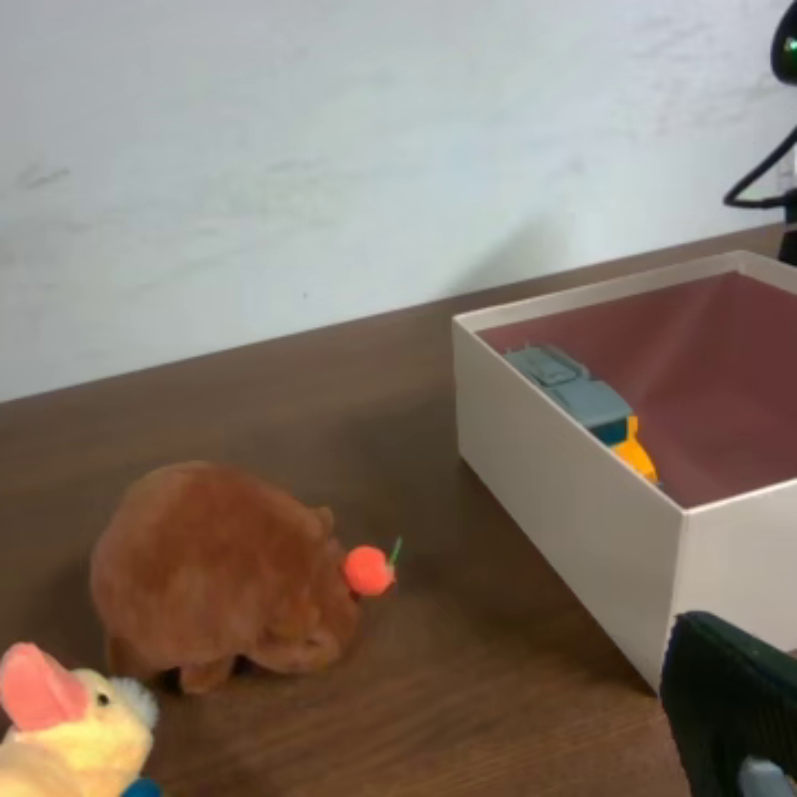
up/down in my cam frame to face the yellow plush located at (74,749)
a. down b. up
a
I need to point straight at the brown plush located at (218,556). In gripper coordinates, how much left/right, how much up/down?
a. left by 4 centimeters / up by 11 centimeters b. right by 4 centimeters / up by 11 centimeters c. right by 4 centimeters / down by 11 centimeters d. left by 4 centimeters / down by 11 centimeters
d
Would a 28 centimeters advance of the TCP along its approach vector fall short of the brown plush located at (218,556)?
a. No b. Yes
a
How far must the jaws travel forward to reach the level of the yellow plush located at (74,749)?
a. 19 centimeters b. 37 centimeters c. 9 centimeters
c
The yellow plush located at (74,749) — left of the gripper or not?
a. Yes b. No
a
